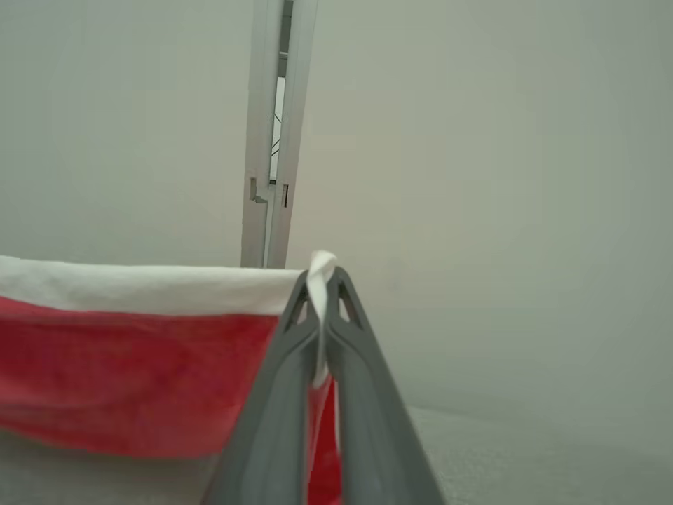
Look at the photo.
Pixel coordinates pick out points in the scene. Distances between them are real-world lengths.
For the log: distance between the spot at x=352, y=99 and the spot at x=132, y=44? Round it.
Answer: 33 cm
Taking depth into account, what's the distance between the spot at x=84, y=94 and the spot at x=591, y=147? Round it.
Answer: 74 cm
The spot at x=670, y=283 closer than 20 cm to the lens? Answer yes or no.
Answer: no
What is the depth value of the spot at x=352, y=99? Round it.
Answer: 48 cm
